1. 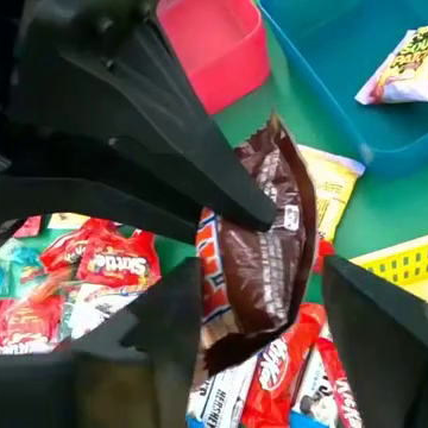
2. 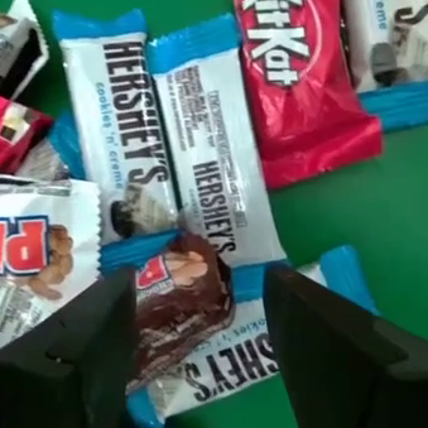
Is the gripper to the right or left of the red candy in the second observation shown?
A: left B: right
A
